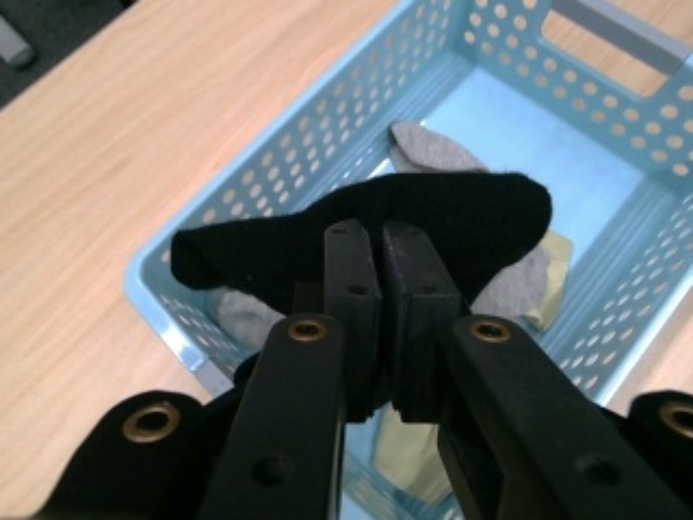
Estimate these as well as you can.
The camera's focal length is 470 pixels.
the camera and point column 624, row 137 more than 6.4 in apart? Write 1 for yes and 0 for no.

1

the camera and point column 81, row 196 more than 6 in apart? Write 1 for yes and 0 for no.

1

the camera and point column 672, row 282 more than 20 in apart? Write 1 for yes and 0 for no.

0

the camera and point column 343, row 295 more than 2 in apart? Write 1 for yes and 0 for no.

1

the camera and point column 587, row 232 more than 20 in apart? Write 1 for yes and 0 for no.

0

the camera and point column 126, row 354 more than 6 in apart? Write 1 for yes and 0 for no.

1

